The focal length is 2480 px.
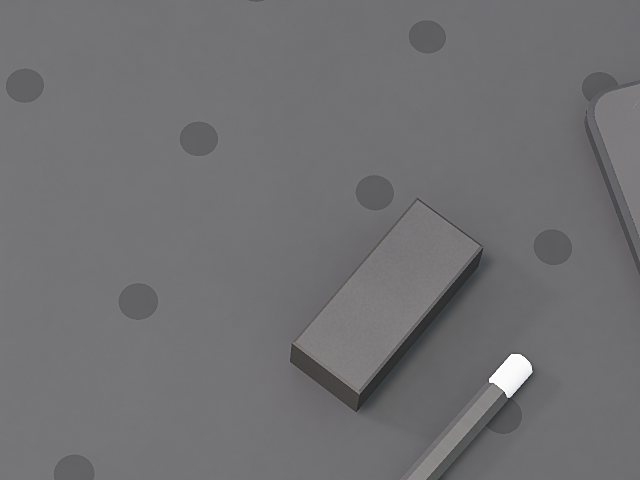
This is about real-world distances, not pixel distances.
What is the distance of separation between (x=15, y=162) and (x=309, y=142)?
3.43 inches

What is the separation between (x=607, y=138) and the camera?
732 mm

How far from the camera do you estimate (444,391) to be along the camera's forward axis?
2.321 feet

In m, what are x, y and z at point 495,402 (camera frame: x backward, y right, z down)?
(-0.699, 0.050, 0.046)

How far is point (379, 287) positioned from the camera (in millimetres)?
701

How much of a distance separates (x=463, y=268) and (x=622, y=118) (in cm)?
7.2

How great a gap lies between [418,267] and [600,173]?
70 millimetres

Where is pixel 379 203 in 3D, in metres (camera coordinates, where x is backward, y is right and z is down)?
(-0.729, 0.018, -0.011)

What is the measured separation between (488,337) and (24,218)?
0.457ft

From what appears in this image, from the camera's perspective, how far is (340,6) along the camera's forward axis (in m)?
0.75

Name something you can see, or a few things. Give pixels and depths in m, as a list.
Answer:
- block [386,304]: 0.699 m

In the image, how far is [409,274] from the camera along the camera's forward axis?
70.3 centimetres

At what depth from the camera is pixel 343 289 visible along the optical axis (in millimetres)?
700

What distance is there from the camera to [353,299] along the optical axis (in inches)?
27.52

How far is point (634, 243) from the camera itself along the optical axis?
721mm

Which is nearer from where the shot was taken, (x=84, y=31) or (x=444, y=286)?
(x=444, y=286)
